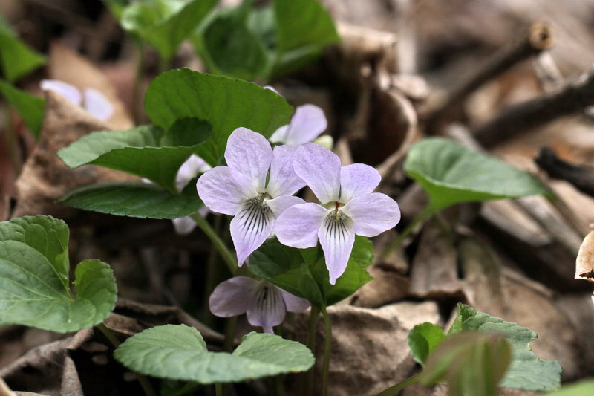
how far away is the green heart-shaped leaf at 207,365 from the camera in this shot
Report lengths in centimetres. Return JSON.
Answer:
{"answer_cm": 11.5}
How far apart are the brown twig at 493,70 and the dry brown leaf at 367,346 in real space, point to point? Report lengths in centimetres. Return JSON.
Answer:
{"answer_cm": 8.8}
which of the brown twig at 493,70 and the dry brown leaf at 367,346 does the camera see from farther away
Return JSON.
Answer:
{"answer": "brown twig"}
